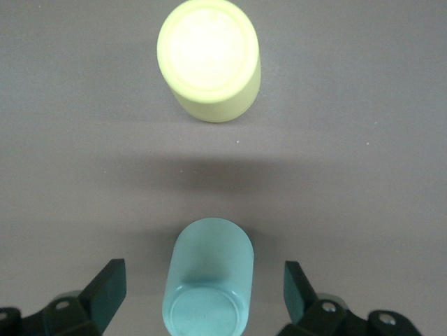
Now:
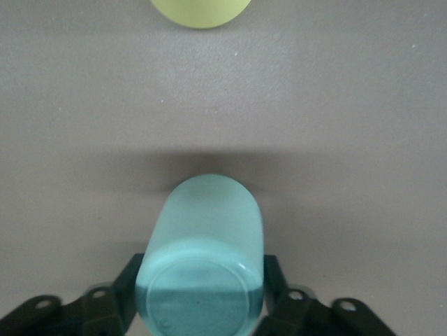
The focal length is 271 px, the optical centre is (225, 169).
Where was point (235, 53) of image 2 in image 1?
[237, 140]
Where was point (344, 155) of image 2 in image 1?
[314, 218]
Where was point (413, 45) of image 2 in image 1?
[367, 143]
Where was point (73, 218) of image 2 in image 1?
[107, 252]
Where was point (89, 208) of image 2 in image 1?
[119, 245]
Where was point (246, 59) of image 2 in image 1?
[244, 145]
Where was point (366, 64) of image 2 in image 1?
[333, 153]
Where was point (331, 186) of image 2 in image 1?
[304, 240]
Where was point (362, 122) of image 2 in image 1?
[328, 195]
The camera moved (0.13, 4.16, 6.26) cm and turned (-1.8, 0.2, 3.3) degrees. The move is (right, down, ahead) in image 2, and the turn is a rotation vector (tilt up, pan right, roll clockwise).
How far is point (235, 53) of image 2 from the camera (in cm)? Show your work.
In image 1: (237, 140)
Lens distortion: small
Without the rotation = (237, 140) rotated by (1.8, -0.2, -3.3) degrees = (234, 131)
Parallax in y = 131 - 53 = 78 px
Pixels from centre = 131 - 169 = -38 px
Depth = (focal length * move down - pixels from centre * move ahead) / parallax = (271 * 4.16 - (-38) * 6.26) / 78 = (1127.36 - (-237.88)) / 78 = 1365.24 / 78 = 17.5 cm
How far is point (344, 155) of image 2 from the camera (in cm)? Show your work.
In image 1: (314, 218)
Lens distortion: small
Without the rotation = (314, 218) rotated by (1.8, -0.2, -3.3) degrees = (315, 204)
Parallax in y = 204 - 155 = 49 px
Pixels from centre = 204 - 169 = 35 px
Depth = (focal length * move down - pixels from centre * move ahead) / parallax = (271 * 4.16 - 35 * 6.26) / 49 = (1127.36 - 219.1) / 49 = 908.26 / 49 = 18.5 cm
